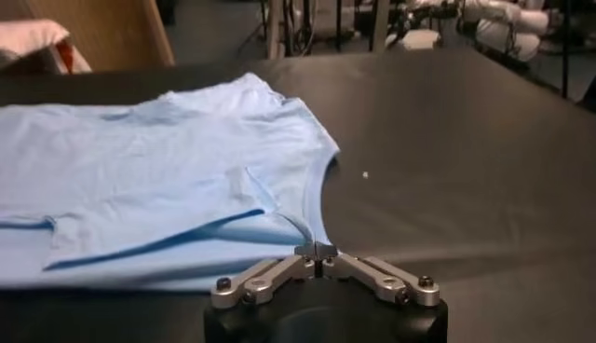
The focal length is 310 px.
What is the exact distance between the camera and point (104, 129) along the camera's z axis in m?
0.415

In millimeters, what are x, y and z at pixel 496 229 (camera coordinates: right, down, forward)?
(168, 45, 258)

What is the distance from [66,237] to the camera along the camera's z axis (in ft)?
0.876

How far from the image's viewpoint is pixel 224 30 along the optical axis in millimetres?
4075

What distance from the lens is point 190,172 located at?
12.98 inches

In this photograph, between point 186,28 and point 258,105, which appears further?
point 186,28

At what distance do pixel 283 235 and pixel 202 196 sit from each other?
92 millimetres

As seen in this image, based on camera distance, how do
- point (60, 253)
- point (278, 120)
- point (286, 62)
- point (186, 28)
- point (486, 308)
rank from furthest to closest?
point (186, 28) > point (286, 62) > point (278, 120) > point (60, 253) > point (486, 308)

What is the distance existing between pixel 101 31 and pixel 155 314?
2.001 m

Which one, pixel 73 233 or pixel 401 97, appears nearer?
pixel 73 233

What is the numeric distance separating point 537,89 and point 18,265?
0.659 m

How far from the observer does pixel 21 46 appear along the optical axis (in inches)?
35.82

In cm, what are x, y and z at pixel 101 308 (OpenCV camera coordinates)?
(-14.5, 9.6, 22.3)

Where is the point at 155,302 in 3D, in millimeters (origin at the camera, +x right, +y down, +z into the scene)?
(-110, 95, 232)

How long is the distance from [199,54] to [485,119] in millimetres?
3514

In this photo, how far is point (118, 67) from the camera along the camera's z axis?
182.1 cm

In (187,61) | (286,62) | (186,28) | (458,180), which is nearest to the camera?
(458,180)

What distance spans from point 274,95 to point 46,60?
1.109m

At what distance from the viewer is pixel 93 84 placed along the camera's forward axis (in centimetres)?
55.0

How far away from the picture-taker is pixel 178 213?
282mm

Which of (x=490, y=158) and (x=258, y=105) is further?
(x=258, y=105)

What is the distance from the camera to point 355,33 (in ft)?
12.092

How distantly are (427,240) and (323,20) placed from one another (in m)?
4.075
